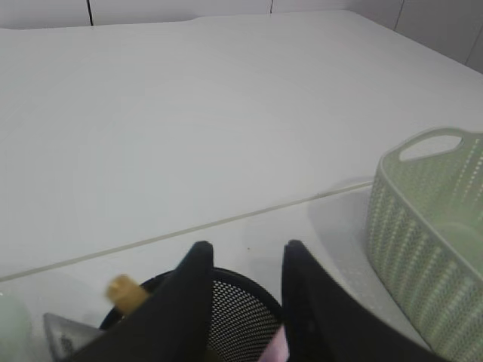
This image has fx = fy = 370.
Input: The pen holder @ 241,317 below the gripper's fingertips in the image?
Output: yes
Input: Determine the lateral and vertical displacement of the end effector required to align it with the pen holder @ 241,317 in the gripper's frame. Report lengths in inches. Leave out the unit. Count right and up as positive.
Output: [-0.1, -2.2]
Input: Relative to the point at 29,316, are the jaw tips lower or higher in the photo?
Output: higher
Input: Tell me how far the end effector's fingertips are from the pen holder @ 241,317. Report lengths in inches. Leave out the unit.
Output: 2.7
